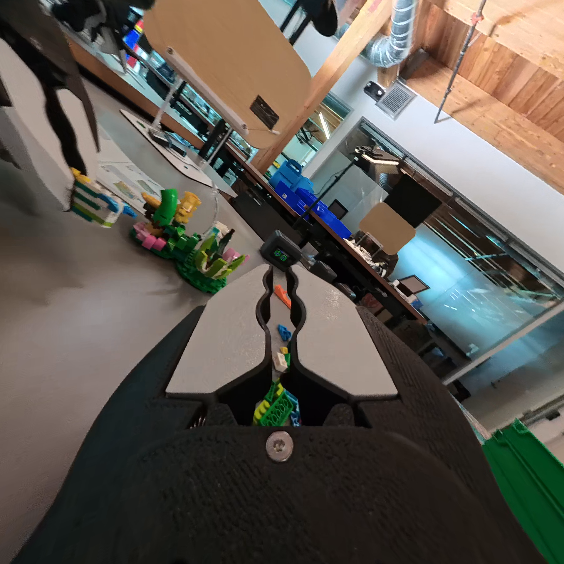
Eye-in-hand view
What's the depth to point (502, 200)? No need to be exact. about 312 centimetres
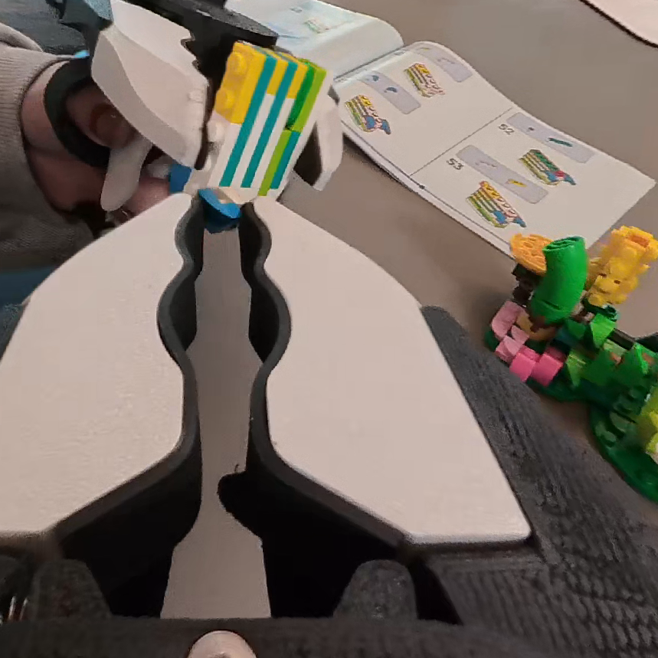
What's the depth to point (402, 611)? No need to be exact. about 6 centimetres
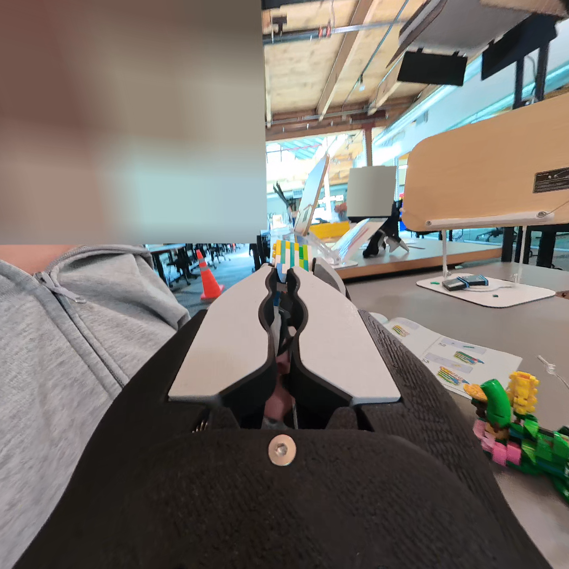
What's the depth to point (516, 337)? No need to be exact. about 37 centimetres
